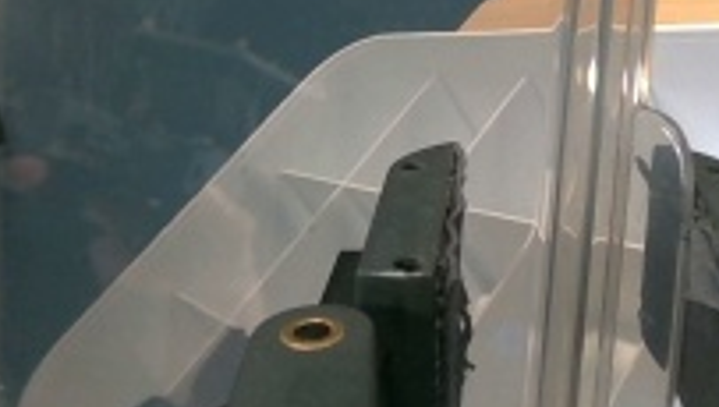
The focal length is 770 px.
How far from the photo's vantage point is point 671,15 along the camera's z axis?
431mm

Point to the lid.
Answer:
(278, 5)

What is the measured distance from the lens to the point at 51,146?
31.1 centimetres

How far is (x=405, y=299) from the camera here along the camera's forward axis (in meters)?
0.076

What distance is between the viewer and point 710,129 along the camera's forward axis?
27.2 centimetres

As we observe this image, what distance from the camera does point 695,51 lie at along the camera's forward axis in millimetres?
252
